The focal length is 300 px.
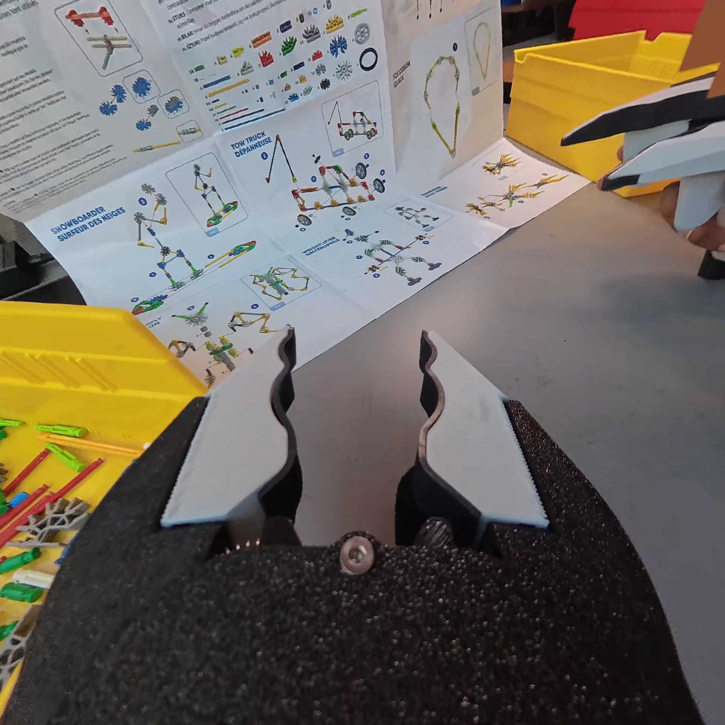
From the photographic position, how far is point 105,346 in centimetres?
13.6

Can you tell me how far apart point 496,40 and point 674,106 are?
27.9 centimetres

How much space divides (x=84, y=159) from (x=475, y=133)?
1.446 feet

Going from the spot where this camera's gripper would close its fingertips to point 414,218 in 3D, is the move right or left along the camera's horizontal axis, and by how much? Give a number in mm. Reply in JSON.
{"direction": "right", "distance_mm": 62}

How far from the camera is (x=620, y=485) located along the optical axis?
6.39 inches

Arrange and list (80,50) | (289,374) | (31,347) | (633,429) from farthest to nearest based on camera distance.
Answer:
1. (80,50)
2. (633,429)
3. (31,347)
4. (289,374)

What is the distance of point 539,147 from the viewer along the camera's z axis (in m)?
0.453

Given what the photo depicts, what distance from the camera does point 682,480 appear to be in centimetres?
16.1

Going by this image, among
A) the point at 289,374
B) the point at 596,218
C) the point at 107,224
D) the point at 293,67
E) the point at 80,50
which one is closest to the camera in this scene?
the point at 289,374

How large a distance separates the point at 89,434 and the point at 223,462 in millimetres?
201

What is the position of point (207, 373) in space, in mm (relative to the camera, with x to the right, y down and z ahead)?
(-118, 8, 232)

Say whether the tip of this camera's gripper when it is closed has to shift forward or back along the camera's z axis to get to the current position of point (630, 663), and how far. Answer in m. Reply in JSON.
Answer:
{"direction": "back", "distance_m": 0.109}

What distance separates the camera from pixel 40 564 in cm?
15.5

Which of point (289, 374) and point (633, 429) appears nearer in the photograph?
point (289, 374)

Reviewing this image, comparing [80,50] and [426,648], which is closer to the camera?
[426,648]

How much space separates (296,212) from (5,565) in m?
0.364

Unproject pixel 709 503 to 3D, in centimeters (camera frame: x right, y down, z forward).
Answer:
(17.5, 7.1, 15.4)

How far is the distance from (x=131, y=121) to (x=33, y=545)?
1.002 ft

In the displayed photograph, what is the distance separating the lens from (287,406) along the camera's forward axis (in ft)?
0.343

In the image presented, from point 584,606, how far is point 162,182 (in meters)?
0.399

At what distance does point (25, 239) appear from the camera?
0.379 meters

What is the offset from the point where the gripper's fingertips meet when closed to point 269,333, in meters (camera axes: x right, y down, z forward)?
(-0.078, -0.010, 0.103)

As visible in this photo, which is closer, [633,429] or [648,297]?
[633,429]

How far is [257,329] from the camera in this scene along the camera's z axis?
10.20 inches

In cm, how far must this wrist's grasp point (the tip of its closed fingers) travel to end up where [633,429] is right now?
17.2

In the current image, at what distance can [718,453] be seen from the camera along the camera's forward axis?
168 millimetres

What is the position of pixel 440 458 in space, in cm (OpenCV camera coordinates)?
(1.9, 2.3, 7.4)
